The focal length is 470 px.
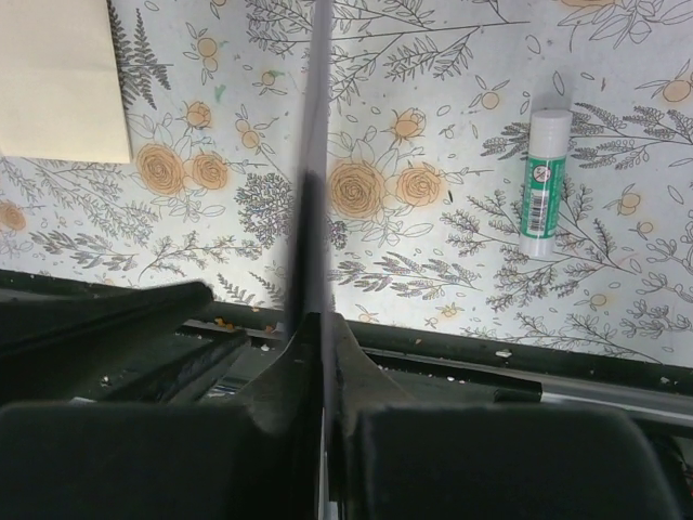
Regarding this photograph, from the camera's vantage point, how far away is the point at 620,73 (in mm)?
244

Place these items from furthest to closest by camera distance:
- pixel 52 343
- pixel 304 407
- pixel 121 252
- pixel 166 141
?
pixel 121 252 > pixel 166 141 > pixel 52 343 > pixel 304 407

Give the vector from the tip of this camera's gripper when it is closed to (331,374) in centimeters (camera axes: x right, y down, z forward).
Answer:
(0.4, 0.3, -5.4)

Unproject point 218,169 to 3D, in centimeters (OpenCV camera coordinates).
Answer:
(-9.1, -6.4, 32.8)

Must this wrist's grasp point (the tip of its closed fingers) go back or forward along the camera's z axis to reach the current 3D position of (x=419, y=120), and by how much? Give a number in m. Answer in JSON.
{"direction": "forward", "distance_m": 0.130}

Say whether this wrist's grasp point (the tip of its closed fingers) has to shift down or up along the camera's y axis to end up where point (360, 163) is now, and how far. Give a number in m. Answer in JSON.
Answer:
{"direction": "up", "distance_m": 0.082}

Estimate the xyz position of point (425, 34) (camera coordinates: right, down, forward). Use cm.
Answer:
(4.2, -12.2, 25.6)

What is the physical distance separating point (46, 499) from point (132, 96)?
13.36 inches

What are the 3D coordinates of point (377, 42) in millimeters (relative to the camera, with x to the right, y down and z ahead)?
(17, -121, 263)

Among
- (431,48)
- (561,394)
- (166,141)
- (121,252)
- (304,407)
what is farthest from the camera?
(121,252)

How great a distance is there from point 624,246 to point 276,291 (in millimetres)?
240

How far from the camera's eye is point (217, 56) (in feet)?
0.946

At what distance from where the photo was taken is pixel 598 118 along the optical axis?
25.7cm

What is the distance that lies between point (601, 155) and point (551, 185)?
3.4cm

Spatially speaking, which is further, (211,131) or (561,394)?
(561,394)

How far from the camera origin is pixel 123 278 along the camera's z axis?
16.03 inches

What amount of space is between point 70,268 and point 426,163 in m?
0.334

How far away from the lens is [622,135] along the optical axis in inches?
10.15

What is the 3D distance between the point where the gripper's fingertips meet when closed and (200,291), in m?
0.042

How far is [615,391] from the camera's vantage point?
0.341 meters

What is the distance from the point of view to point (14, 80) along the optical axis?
1.049 ft

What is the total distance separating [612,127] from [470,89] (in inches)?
3.07

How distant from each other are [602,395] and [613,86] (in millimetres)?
216

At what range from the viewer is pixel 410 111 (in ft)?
0.911

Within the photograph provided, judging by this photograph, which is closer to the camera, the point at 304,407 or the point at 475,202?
the point at 304,407

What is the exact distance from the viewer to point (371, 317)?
1.185ft

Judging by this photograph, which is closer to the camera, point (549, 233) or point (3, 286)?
point (549, 233)
